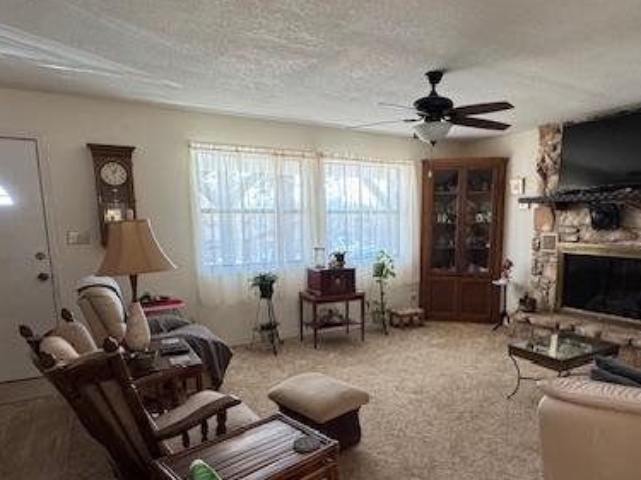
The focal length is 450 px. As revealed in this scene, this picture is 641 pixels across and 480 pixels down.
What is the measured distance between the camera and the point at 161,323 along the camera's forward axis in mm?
3734

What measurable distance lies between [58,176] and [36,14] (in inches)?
73.2

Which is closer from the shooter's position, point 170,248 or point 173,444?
point 173,444

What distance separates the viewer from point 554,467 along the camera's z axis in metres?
1.93

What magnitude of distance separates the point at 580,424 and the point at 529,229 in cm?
391

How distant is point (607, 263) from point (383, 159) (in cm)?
283

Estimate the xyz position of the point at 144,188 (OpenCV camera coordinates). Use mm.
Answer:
(-1621, -441, 4508)

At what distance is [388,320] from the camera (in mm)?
5555

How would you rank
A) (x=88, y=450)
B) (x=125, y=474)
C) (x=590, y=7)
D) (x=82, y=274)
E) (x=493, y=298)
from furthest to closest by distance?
(x=493, y=298) → (x=82, y=274) → (x=88, y=450) → (x=590, y=7) → (x=125, y=474)

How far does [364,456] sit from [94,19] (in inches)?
110

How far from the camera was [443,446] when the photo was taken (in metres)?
2.55

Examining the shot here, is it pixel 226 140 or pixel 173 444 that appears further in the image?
pixel 226 140

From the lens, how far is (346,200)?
18.0ft

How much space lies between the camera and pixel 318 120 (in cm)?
501

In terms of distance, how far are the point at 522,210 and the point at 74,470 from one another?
16.9 ft

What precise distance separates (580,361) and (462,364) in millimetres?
1273

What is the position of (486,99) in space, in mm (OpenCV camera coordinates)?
(1507, -1226, 4040)

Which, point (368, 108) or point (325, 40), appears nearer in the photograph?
point (325, 40)

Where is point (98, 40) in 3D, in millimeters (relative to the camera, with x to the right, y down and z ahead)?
(-1258, -1126, 2911)

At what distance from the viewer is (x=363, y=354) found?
14.7 feet

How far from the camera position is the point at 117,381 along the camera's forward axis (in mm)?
1657

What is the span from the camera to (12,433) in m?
3.04

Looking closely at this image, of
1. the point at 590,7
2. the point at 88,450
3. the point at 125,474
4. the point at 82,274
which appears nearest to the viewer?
the point at 125,474
